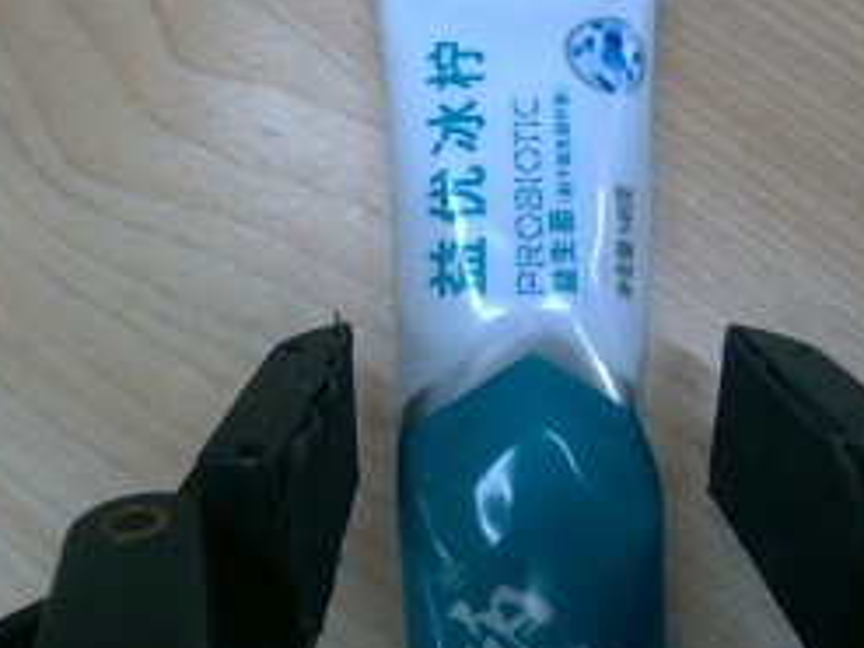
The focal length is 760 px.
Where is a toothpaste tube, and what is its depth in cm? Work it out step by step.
Position in the image: (515, 19)
Edge pixels: (402, 345), (643, 344)
Span in the image = √((643 − 402)² + (345 − 344)²) = 241 px
Physical span ≈ 3.3 cm
Depth = focal length × physical span / span in the image = 760 × 3.3 / 241 = 10.4 cm
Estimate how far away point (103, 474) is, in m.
0.119
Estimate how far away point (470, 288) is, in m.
0.103
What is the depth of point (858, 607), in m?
0.069
